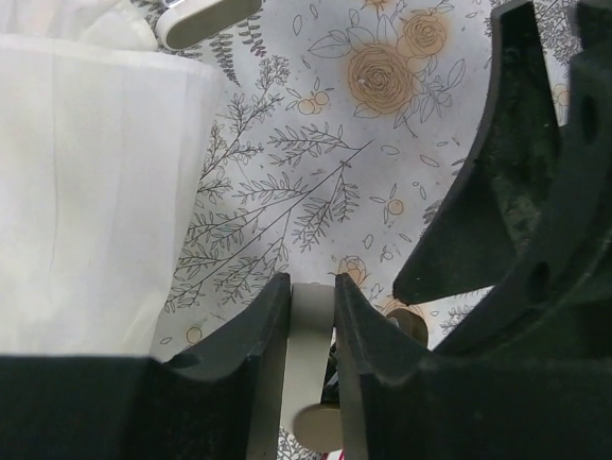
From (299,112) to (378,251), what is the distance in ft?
0.298

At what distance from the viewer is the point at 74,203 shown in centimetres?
19.1

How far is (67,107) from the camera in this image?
190 mm

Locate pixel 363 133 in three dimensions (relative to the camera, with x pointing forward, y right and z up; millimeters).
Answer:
(238, 33, 56)

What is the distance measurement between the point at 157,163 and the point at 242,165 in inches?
1.90

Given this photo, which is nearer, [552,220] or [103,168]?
[552,220]

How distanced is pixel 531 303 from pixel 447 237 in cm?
8.3

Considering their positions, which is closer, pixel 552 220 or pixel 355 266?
pixel 552 220

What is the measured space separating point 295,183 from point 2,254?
0.140 metres

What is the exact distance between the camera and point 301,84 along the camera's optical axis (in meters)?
0.237

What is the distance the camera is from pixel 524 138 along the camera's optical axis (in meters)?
0.138

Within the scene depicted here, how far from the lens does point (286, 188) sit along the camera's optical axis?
23.1 centimetres

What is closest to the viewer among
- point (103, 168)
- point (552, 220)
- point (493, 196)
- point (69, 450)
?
point (69, 450)

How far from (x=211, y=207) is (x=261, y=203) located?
0.027m

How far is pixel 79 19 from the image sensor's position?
7.59 inches

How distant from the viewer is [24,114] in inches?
7.24

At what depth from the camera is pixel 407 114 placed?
9.52 inches

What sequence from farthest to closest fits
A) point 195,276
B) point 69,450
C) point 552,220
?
point 195,276 → point 552,220 → point 69,450

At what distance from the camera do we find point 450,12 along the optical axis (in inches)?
9.84

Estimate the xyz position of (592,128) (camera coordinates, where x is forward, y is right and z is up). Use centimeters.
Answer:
(6.4, 4.6, 1.6)

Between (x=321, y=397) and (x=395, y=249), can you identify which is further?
(x=395, y=249)

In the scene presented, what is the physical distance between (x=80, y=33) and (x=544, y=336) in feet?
0.730

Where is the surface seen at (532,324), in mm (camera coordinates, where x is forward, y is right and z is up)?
(87, 49, -20)
